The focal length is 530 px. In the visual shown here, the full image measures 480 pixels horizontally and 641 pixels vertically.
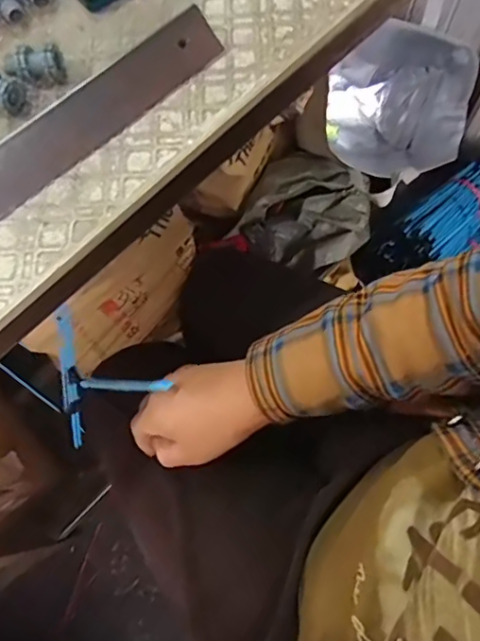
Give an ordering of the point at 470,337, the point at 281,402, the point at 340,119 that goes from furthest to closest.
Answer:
the point at 340,119 → the point at 281,402 → the point at 470,337

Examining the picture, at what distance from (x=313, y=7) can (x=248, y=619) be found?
17.26 inches

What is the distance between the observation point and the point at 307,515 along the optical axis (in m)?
0.43

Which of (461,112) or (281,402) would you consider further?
(461,112)

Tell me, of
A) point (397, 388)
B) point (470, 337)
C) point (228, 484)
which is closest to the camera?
point (470, 337)

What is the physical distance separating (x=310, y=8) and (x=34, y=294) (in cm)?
27.9

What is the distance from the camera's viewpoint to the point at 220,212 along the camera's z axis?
1.01 m

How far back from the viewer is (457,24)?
86.4 centimetres

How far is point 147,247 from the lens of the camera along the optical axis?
0.90 meters

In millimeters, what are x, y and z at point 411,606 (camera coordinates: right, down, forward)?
(70, 115, 222)

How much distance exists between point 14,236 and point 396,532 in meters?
0.28

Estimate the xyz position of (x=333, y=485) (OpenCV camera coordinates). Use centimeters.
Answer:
(7.5, 13.1, 43.3)

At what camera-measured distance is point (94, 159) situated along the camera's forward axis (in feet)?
1.14

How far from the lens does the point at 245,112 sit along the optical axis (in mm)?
361

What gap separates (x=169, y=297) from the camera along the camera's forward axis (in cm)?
103.6

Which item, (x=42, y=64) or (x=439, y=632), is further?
(x=42, y=64)

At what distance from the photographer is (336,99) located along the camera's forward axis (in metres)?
1.10

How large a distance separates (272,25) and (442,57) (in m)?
0.62

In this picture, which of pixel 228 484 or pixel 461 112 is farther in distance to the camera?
pixel 461 112

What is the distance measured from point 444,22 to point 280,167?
0.37 m

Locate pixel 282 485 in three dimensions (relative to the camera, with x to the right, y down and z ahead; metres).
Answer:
(0.035, 0.132, 0.438)

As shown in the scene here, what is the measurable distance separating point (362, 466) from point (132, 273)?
597 millimetres

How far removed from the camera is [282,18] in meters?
0.37
